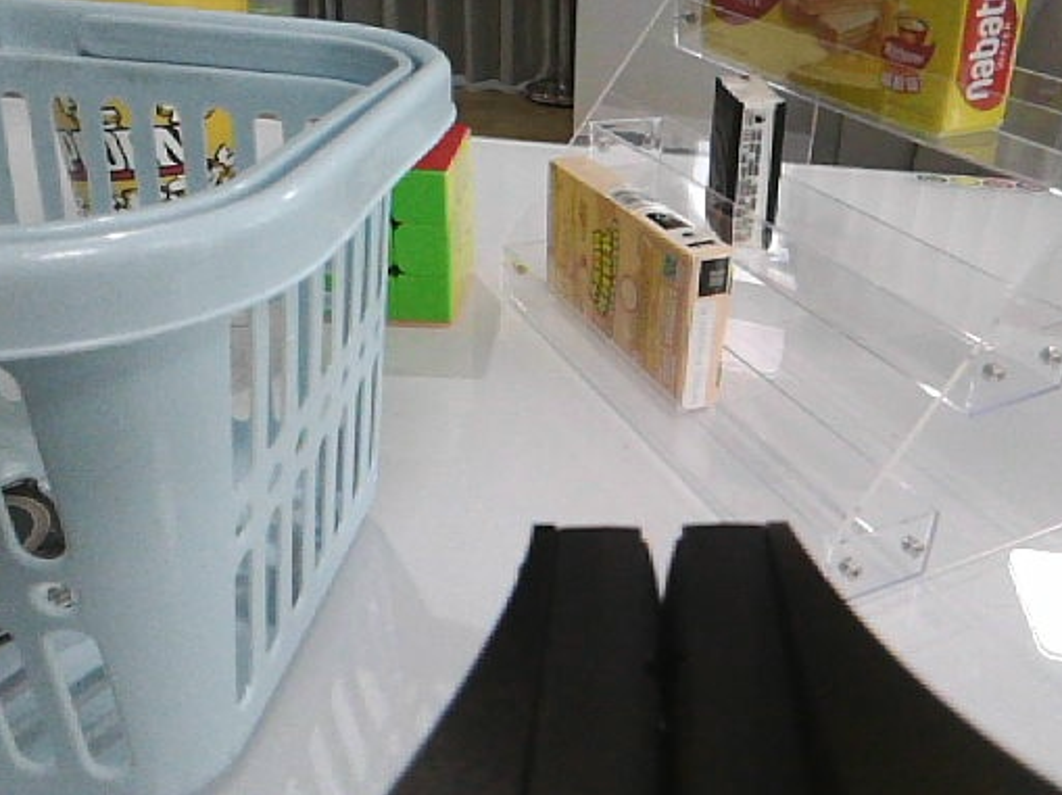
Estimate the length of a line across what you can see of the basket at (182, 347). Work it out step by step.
Real size ≈ 25.4 cm
Edges: (216, 13), (216, 775)
Size in pixels = 775 − 13 = 762 px
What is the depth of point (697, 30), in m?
0.584
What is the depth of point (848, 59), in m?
0.484
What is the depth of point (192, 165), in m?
0.384
